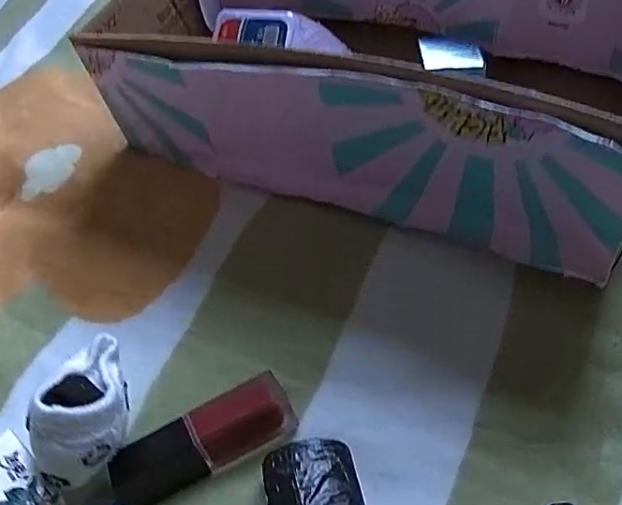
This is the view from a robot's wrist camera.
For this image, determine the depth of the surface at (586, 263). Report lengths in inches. 10.0
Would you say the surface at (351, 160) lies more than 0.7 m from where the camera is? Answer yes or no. no
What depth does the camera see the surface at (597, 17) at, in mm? 313
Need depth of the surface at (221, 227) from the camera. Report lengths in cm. 31.5
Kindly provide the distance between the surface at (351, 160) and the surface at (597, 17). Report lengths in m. 0.194
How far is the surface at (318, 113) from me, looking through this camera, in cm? 26.8
